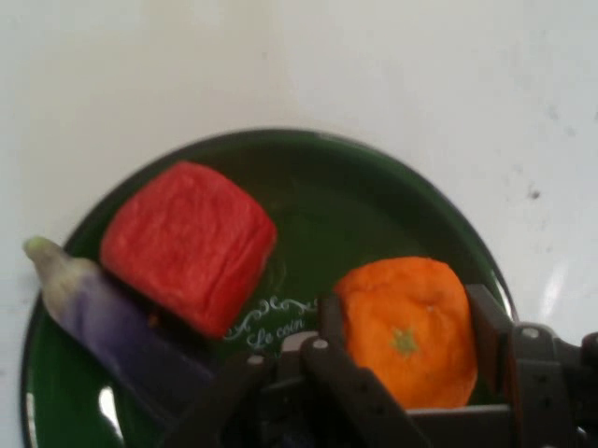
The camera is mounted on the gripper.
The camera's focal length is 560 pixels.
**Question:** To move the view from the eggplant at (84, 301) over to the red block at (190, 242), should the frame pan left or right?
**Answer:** right

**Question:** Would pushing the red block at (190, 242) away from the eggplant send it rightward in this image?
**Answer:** yes

